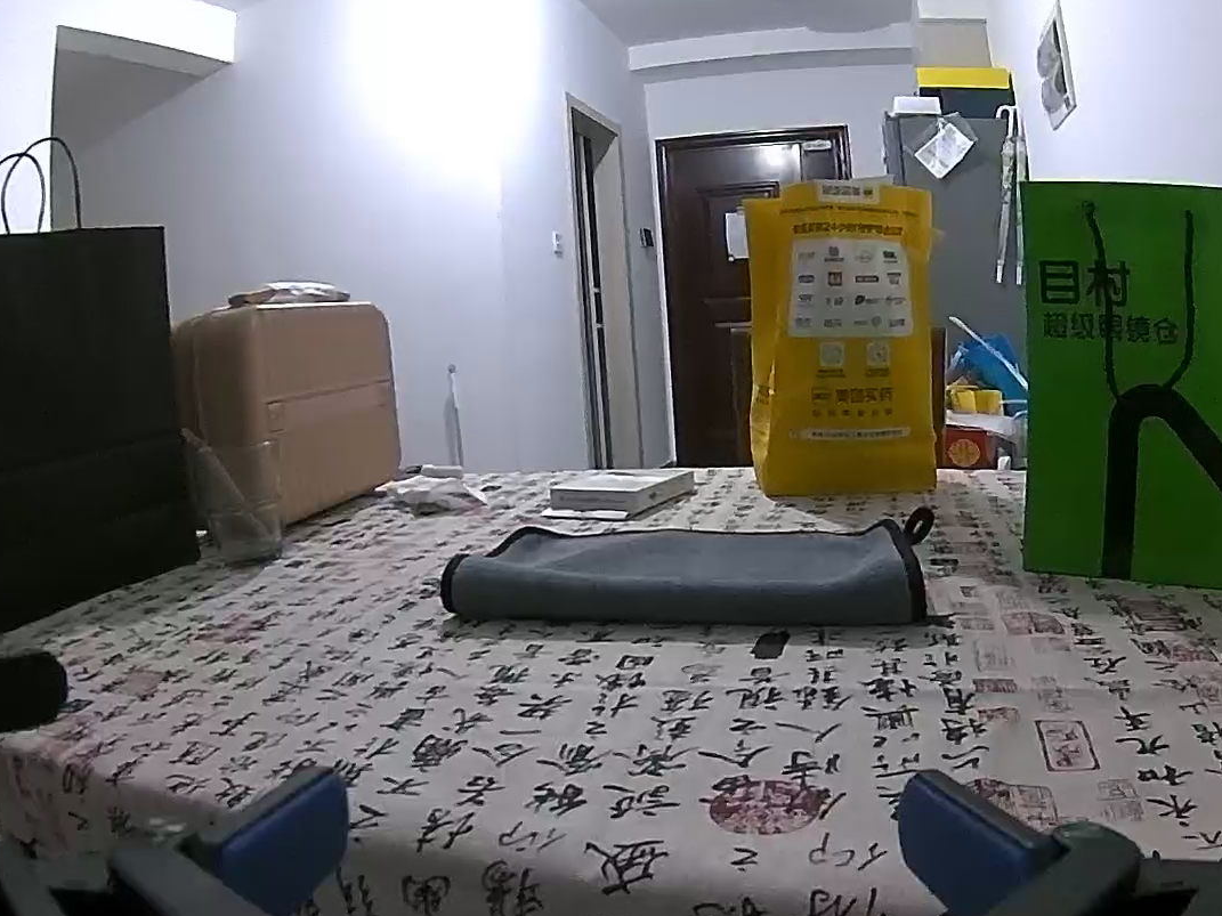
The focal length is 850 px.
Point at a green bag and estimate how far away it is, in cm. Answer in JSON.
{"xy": [1147, 317], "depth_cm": 45.6}
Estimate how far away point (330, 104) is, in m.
3.047
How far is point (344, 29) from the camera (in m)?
2.946
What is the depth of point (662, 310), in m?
5.007
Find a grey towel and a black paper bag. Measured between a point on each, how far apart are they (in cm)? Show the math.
Grey towel: pixel (658, 574), depth ≈ 53.1 cm
Black paper bag: pixel (43, 461), depth ≈ 57.5 cm
Offset across the image ≈ 50.8 cm
Depth offset = 57.5 − 53.1 = 4.4 cm
Straight-line distance = √(offset across the image² + depth offset²) = √(50.8² + 4.4²) = 51.0 cm
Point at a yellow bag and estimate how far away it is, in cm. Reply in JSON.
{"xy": [842, 379], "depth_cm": 76.8}
